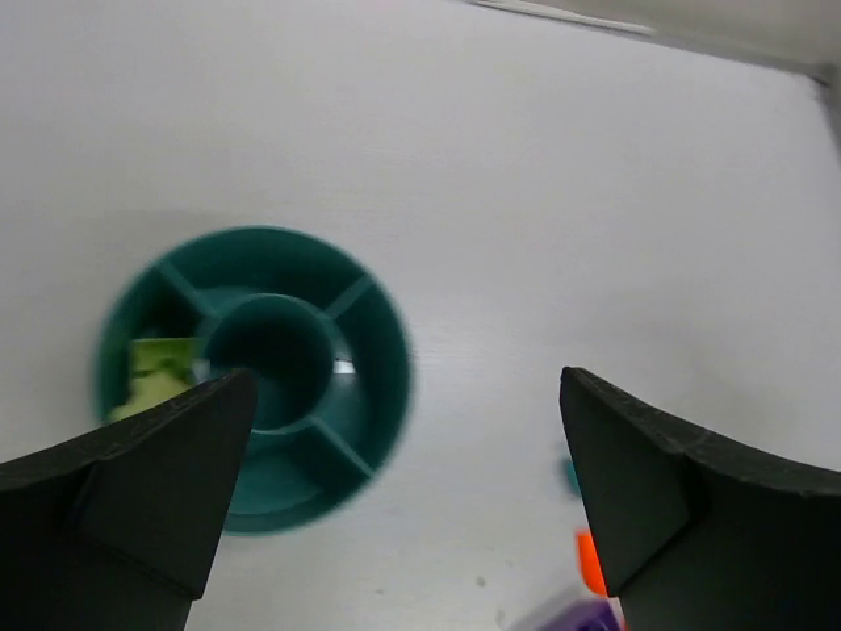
the on-screen vertical direction for getting the purple brick at (599, 611) to the round teal dish at (276, 303) is up
the depth move for the purple brick at (599, 611) to reach the round teal dish at (276, 303), relative to the camera, is closer
Side of the gripper the purple brick at (599, 611) is on (as seen in the image): right
Since the purple brick at (599, 611) won't move, the round teal dish at (276, 303) must go to the right in the image to meet it.
